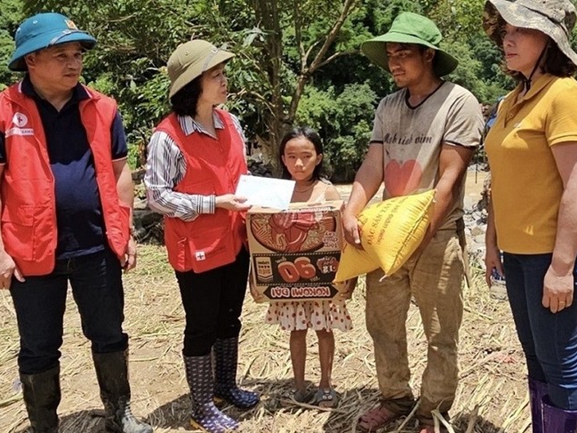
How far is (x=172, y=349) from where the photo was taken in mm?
4397

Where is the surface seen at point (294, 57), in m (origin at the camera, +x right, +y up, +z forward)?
(0.16, 3.97, 15.54)

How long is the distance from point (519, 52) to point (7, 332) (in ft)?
13.9

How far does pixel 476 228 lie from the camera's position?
31.3ft

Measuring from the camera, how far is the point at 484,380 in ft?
11.9

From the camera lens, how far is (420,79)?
9.03ft

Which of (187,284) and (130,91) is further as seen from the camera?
(130,91)

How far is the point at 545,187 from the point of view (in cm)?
223

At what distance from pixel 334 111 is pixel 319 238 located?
52.1 feet

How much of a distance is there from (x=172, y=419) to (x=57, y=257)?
1208 mm

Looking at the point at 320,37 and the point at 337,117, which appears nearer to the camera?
the point at 320,37

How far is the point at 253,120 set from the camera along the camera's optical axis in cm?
1502

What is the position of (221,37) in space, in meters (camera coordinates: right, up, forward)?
(-0.79, 2.11, 7.35)

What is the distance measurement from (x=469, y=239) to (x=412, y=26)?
256 inches

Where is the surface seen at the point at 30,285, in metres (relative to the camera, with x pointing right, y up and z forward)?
(-1.14, -0.31, 2.76)

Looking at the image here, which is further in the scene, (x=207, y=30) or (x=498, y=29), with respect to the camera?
(x=207, y=30)

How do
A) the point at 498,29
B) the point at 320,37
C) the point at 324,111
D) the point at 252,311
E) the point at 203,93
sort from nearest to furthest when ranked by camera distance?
the point at 498,29 < the point at 203,93 < the point at 252,311 < the point at 320,37 < the point at 324,111

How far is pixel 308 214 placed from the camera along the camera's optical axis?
118 inches

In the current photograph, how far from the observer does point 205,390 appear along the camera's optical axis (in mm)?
3171

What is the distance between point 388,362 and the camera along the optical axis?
9.89 ft

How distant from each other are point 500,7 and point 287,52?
1379cm

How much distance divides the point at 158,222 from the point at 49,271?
691 cm

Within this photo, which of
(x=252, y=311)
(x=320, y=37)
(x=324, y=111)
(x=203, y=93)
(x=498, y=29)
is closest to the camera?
(x=498, y=29)
